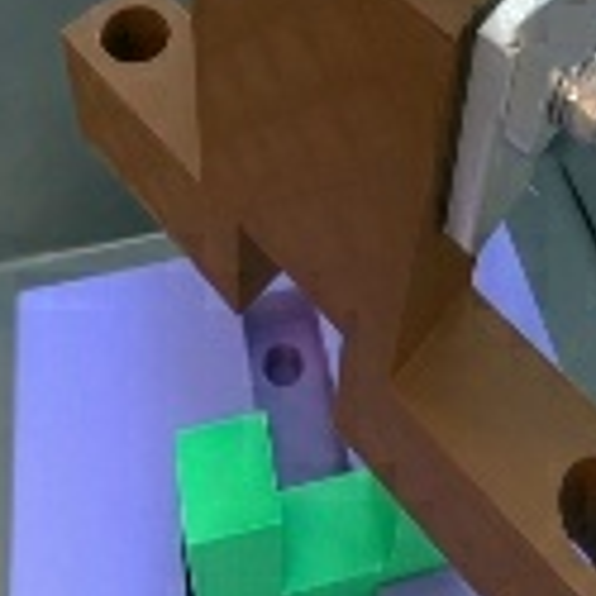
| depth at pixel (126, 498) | 0.292 meters |
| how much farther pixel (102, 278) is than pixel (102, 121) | 0.131 meters |
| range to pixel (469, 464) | 0.152 meters |
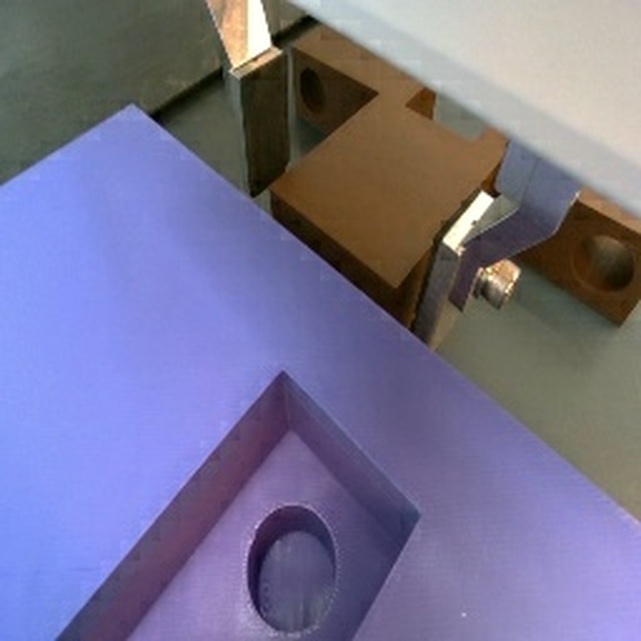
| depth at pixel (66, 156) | 0.121 meters |
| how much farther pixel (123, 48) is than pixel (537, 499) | 0.149 meters |
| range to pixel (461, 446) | 0.071 meters |
